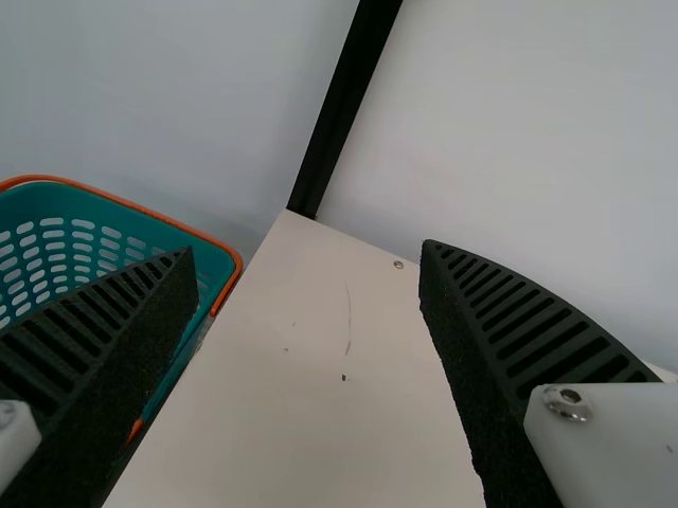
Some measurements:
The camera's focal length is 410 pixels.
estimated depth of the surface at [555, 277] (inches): 23
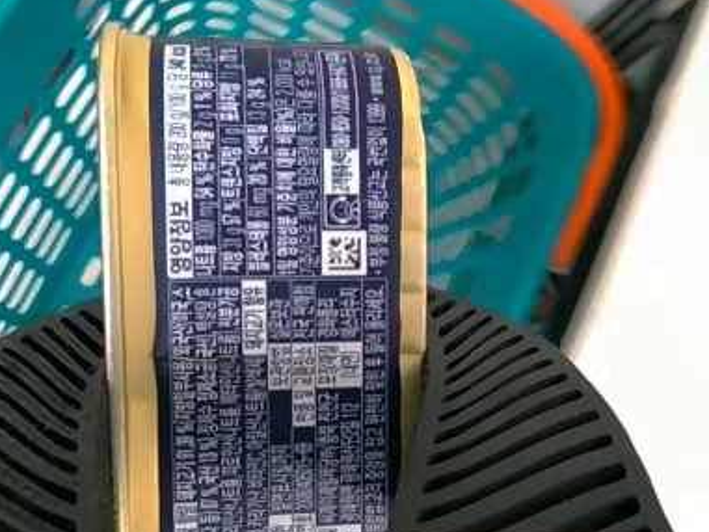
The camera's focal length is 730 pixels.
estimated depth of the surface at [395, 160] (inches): 4
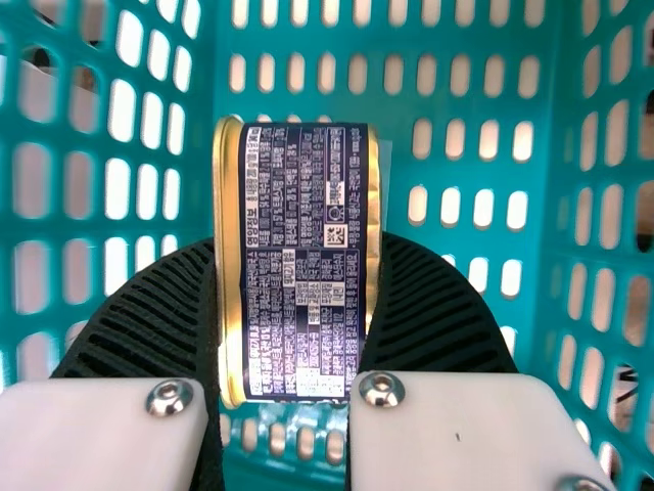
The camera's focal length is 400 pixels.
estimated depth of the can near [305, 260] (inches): 4
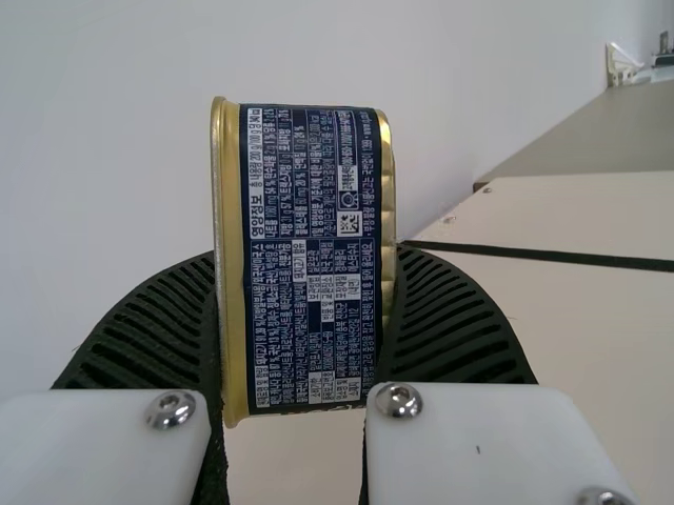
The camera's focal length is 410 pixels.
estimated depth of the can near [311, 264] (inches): 4
